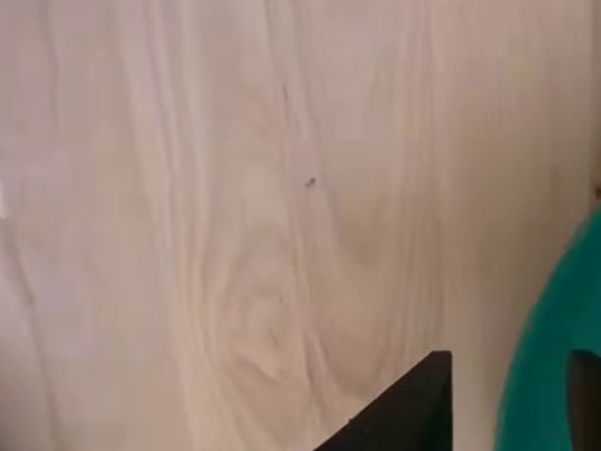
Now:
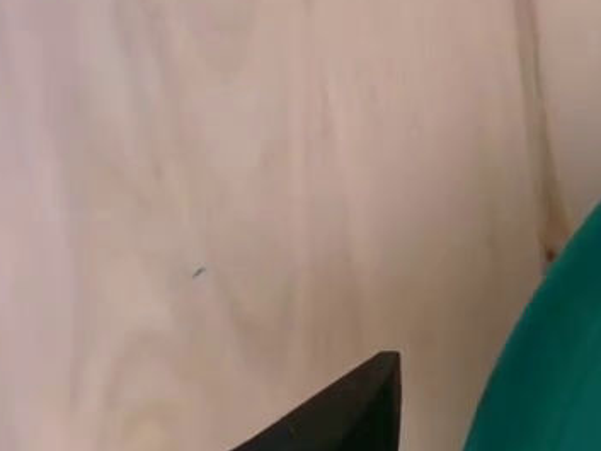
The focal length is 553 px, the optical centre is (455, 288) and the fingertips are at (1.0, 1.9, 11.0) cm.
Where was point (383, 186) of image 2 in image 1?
[468, 128]
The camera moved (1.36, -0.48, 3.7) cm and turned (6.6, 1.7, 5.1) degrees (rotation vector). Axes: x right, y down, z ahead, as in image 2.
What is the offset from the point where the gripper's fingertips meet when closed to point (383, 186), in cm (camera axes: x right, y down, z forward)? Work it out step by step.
Same point in image 1: (468, 128)
Lens distortion: small
Corrected for the turn = (468, 128) rotated by (-6.6, -1.7, -5.1) degrees = (440, 195)
Shift in x = 440 - 383 = 57 px
Pixels from centre = 440 - 455 = -15 px
Depth = (focal length * move right - pixels from centre * move ahead) / shift = (553 * 1.36 - (-15) * 3.7) / 57 = (752.08 - (-55.5)) / 57 = 807.58 / 57 = 14.2 cm
Right of the camera = (x - centre x) * depth / focal length = (383 - 455) * 14.2 / 553 = -1.8 cm
Down from the camera = (y - centre y) * depth / focal length = (186 - 288) * 14.2 / 553 = -2.6 cm
Offset = (right, down, depth) - fingertips = (-1.8, -2.6, 14.2) - (1.0, 1.9, 11.0) = (-2.8, -4.5, 3.2) cm
Would the fingertips close on that exact spot? no
